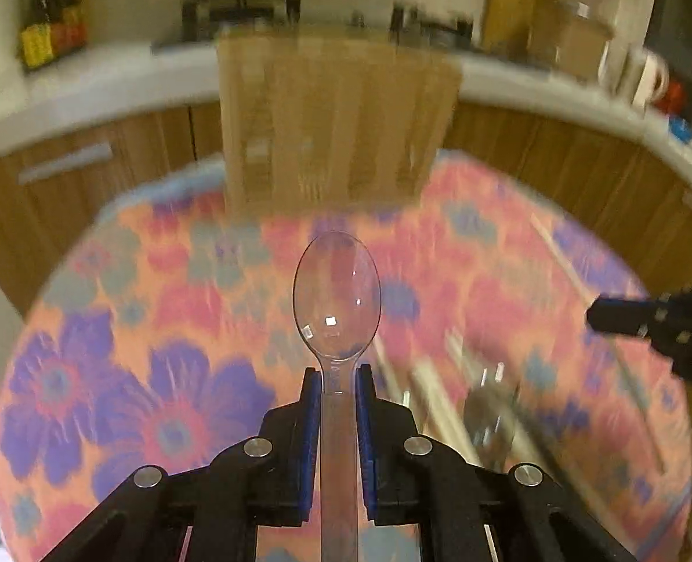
Relative to the point at [170, 323], the point at [197, 268] is further back by 1.4 inches.
The straight-line distance between the point at [197, 268] and the point at [272, 159] is 3.9 inches.
For the point at [40, 338] versus the point at [350, 156], closer to the camera is the point at [40, 338].
The range from the camera to the point at [272, 159] is 10.2 inches.
The distance from the point at [267, 136] to the point at [170, 323] is 5.8 inches.
The camera is separated from the point at [267, 136] by 9.5 inches.
The point at [524, 227] lies at roughly 13.5 inches from the camera.
